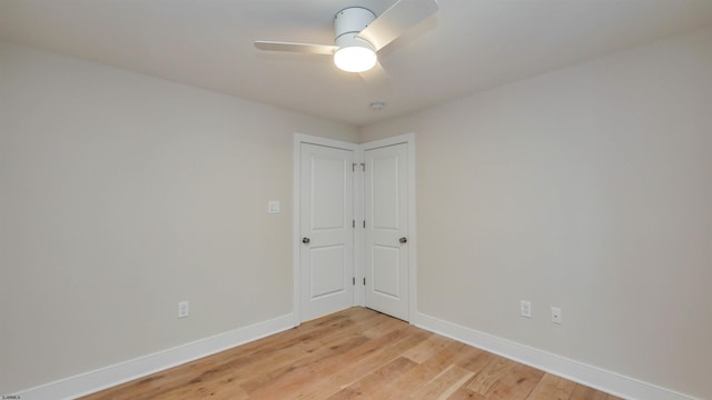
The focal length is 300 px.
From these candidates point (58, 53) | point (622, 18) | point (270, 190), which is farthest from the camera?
point (270, 190)

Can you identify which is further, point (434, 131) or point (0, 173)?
point (434, 131)

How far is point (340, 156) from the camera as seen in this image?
3.61 m

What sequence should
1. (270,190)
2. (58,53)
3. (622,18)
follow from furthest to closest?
(270,190)
(58,53)
(622,18)

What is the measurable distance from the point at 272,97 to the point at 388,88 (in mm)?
1094

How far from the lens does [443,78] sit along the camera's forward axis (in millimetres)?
2373

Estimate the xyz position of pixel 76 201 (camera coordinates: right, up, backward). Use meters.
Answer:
(-1.93, -0.01, -2.04)

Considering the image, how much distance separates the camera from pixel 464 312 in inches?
109

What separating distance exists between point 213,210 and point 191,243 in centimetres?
33

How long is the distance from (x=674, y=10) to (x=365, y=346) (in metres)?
3.05

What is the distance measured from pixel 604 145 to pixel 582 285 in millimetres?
1000

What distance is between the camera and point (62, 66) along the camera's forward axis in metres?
2.01

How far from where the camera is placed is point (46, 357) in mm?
1919

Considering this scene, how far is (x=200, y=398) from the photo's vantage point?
197 cm

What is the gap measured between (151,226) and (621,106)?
350 centimetres

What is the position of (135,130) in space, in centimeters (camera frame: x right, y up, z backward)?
(-169, 53, -227)

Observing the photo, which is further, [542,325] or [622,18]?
[542,325]

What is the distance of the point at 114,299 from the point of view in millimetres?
2152

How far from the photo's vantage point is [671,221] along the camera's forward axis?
182 centimetres

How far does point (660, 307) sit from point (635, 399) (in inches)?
24.3

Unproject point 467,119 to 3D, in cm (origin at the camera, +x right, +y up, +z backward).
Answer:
(105, 76, -277)

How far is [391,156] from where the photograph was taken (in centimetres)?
344

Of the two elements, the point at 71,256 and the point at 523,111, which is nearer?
the point at 71,256
